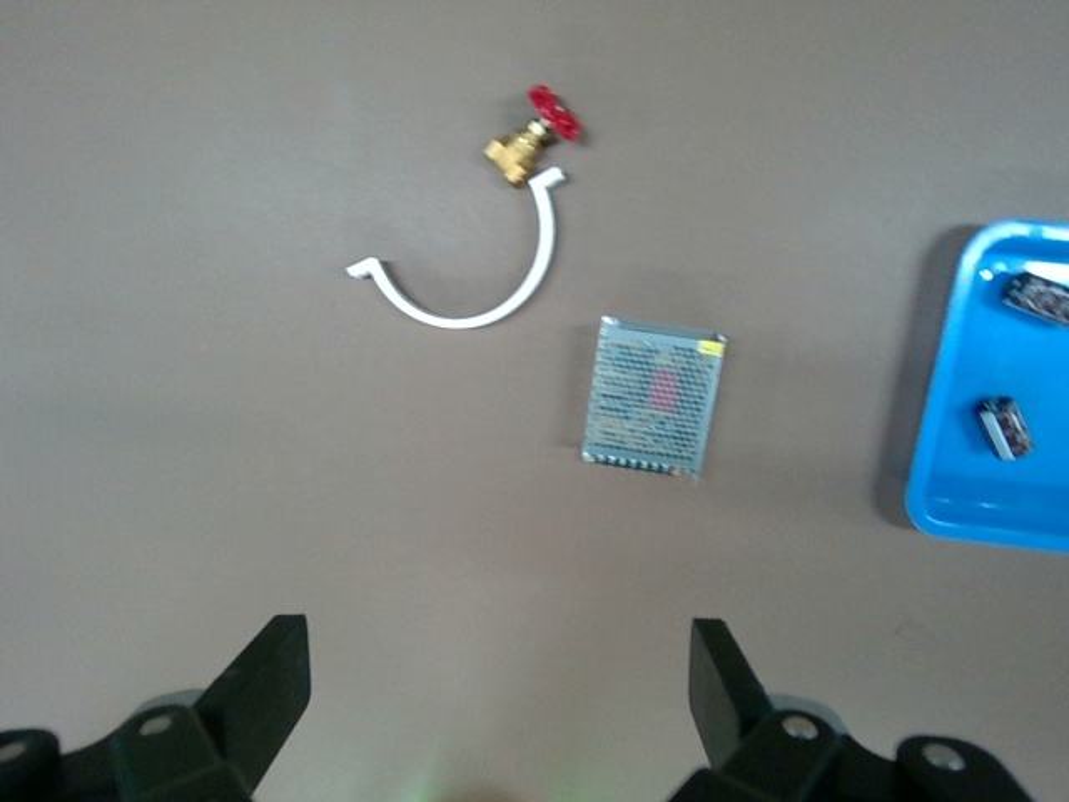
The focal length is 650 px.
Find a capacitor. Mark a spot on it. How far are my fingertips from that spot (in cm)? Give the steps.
Where the fingertips would meet: at (499, 652), depth ≈ 16.4 cm
Capacitor: at (1003, 428), depth ≈ 53.1 cm
Forward = object depth − fingertip depth = 53.1 − 16.4 = 36.7 cm
Right of the fingertips ≈ 39.4 cm
Down from the fingertips ≈ -4.5 cm
Straight-line distance = √(forward² + right² + down²) = √(36.7² + 39.4² + (-4.5)²) = 54.0 cm
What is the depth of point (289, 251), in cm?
57.4
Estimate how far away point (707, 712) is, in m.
0.134
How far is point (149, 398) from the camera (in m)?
0.615
